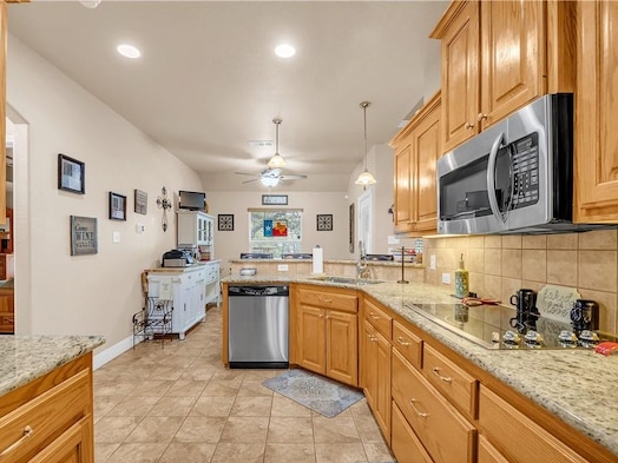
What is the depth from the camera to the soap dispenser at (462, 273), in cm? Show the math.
Edge pixels: (461, 253), (462, 298)
Actual span across the view ≈ 28.5 cm
Apparent span = √((462 − 461)² + (298 − 253)²) = 45 px
Focal length ≈ 320 px
Distance from the camera = focal length × actual span / apparent span = 320 × 28.5 / 45 = 202.7 cm
